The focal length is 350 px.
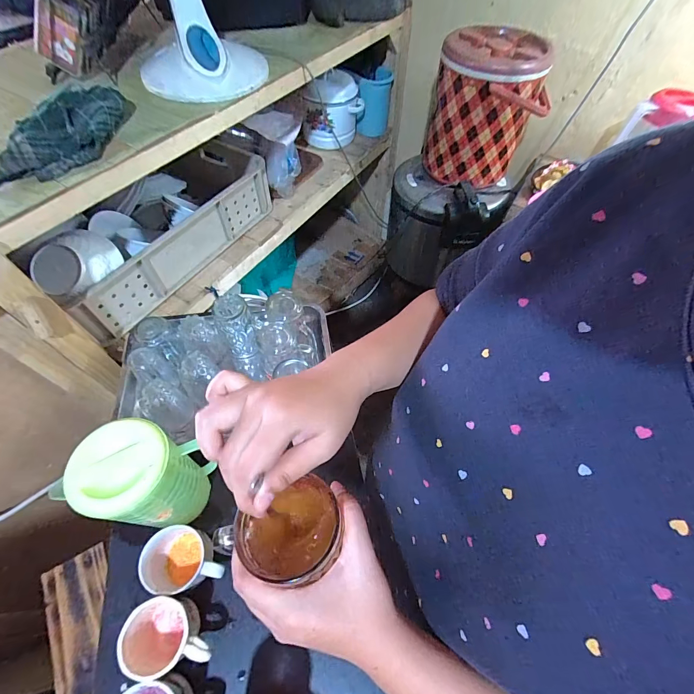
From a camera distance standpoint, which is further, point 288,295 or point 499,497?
point 288,295

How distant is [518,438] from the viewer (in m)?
0.219

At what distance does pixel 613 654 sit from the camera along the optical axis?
16.3cm

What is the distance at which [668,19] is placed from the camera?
33.82 inches

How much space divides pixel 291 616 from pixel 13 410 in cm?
65.5

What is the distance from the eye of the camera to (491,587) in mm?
217

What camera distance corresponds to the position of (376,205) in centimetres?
152.0

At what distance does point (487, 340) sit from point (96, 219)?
887mm

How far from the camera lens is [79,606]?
0.574 meters

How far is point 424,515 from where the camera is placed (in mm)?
299

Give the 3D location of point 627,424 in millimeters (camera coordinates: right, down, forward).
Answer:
(142, 39, 177)

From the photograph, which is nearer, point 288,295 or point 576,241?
point 576,241

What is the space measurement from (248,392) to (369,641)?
194 millimetres

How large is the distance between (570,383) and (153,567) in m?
0.573

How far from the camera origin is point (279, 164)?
100.1 cm

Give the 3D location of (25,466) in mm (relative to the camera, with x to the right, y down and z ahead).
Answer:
(-610, 225, 664)

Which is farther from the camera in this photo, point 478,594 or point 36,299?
point 36,299

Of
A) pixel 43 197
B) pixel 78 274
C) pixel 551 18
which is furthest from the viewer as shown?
pixel 551 18

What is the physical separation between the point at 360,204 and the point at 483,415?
1564 millimetres

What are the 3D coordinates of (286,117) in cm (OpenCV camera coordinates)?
(-17.6, -66.4, 101.4)

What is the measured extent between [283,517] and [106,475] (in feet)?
0.775

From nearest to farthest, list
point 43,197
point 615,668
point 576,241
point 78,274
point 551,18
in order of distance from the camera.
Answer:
point 615,668 → point 576,241 → point 43,197 → point 78,274 → point 551,18

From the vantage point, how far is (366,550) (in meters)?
0.267
